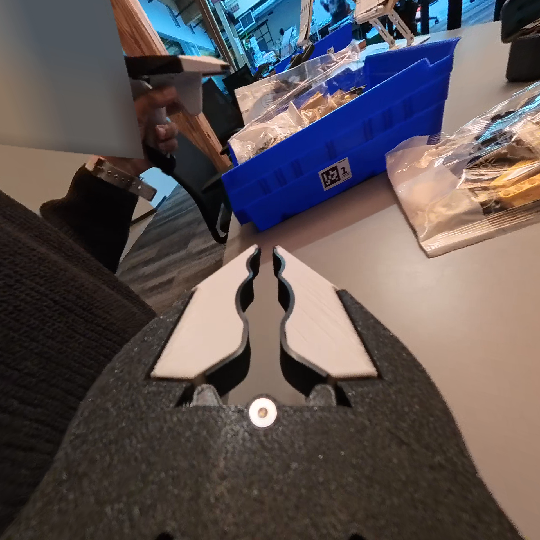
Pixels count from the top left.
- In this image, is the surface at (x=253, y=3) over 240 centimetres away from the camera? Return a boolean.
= True
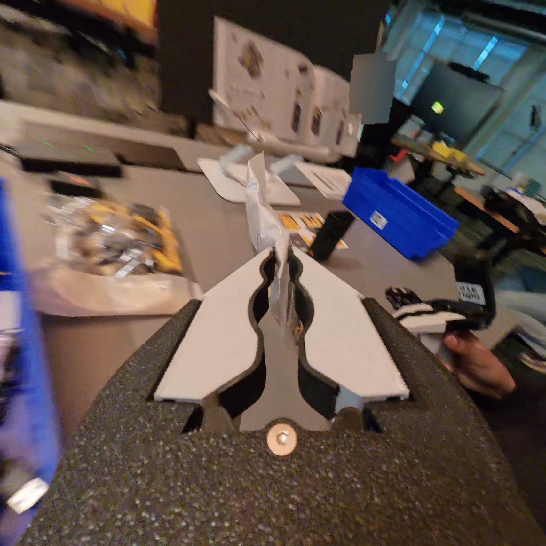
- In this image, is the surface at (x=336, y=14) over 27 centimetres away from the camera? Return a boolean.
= True
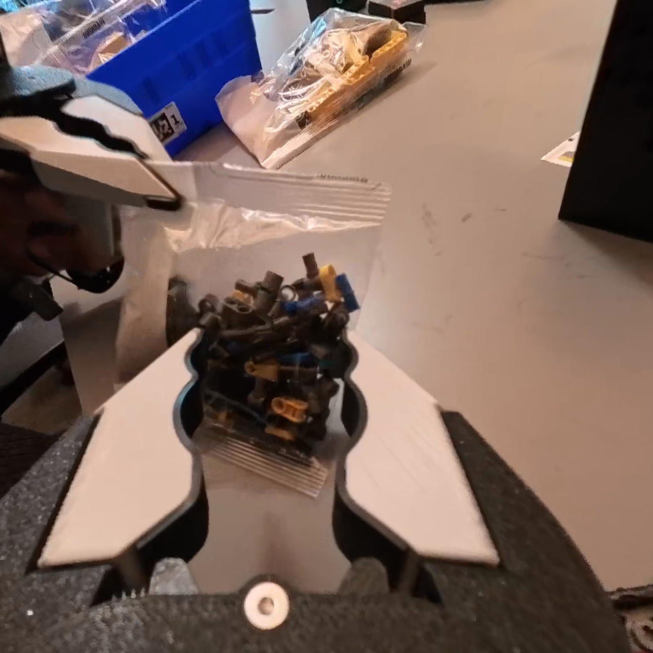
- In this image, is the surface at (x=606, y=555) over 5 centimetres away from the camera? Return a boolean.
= True
